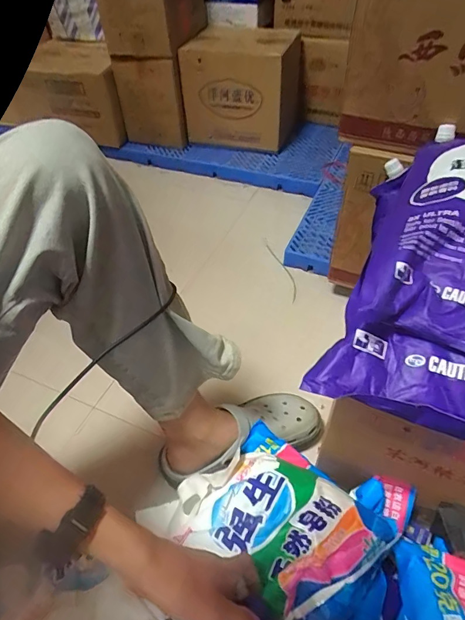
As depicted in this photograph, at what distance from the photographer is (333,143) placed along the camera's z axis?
127.2 centimetres

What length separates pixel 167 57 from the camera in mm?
1208

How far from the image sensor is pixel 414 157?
2.243 ft

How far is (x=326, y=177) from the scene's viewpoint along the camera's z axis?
1190 millimetres

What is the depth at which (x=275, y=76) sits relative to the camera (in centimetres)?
118.3

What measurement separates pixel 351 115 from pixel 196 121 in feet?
2.488

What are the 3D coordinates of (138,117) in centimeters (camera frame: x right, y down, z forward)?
(-32.4, -66.0, 140.9)

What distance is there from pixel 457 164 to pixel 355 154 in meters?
0.244

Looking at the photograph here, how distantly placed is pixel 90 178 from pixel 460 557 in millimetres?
630

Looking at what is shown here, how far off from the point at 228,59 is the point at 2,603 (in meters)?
1.299

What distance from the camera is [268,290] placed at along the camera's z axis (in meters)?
1.227

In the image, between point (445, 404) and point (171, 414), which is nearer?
point (445, 404)

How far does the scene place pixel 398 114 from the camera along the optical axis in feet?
2.248

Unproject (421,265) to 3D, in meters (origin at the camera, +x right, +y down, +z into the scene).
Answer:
(0.207, -0.048, 0.449)

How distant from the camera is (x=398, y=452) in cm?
52.8

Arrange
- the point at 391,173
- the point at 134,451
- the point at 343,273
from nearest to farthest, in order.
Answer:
the point at 391,173 → the point at 134,451 → the point at 343,273

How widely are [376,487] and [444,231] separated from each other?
1.224ft

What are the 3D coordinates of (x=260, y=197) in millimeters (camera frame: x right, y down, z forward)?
(85, -345, 1258)

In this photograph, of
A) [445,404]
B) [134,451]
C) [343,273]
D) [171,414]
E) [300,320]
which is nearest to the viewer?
[445,404]

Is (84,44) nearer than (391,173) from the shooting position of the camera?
No

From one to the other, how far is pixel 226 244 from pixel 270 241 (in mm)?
150

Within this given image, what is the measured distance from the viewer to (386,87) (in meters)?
0.702

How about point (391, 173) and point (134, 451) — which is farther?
point (134, 451)
